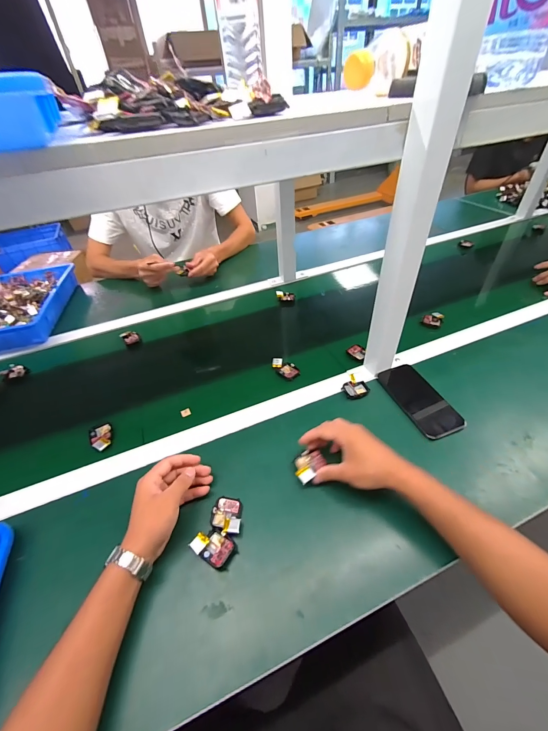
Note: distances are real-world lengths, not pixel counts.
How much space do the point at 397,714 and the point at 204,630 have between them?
1.034ft

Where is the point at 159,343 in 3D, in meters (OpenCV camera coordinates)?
(-0.419, -0.081, 1.108)

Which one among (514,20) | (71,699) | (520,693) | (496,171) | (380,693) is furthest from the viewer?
(496,171)

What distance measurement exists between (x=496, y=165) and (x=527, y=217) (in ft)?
2.164

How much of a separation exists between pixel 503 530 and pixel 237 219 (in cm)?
107.1

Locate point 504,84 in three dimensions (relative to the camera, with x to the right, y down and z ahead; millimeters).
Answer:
(286, -349, 372)

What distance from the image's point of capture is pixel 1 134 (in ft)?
0.760

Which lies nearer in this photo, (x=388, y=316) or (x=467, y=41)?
(x=467, y=41)

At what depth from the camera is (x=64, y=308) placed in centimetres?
87.4

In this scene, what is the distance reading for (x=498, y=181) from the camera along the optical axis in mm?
1337

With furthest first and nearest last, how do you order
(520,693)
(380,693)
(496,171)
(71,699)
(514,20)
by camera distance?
(496,171) > (520,693) > (380,693) > (514,20) > (71,699)

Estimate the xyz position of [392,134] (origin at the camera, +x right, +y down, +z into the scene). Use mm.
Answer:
(141, -273, 356)

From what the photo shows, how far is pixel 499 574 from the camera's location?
324mm

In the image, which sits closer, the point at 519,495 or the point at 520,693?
the point at 519,495

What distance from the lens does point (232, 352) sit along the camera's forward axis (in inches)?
47.44

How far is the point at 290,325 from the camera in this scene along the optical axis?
3.138 feet

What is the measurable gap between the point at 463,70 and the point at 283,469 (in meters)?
0.523

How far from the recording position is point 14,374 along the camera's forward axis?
2.159ft

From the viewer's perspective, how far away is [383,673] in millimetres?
441

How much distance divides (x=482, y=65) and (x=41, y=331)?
937 mm

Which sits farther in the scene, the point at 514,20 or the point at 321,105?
the point at 321,105

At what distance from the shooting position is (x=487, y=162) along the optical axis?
132.2 cm

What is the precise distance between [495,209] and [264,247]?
93.5 cm
